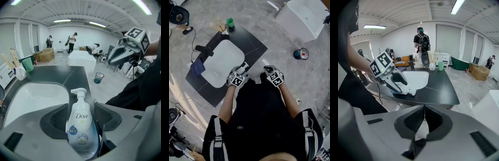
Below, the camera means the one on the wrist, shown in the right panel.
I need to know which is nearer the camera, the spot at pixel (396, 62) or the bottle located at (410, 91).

the bottle located at (410, 91)

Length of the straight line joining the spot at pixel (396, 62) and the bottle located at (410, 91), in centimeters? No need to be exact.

340cm

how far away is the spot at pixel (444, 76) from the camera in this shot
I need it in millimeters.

388mm

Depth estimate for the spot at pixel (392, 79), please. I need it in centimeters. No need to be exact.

22cm

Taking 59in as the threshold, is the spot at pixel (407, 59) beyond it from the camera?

yep

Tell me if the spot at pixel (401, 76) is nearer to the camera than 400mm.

yep

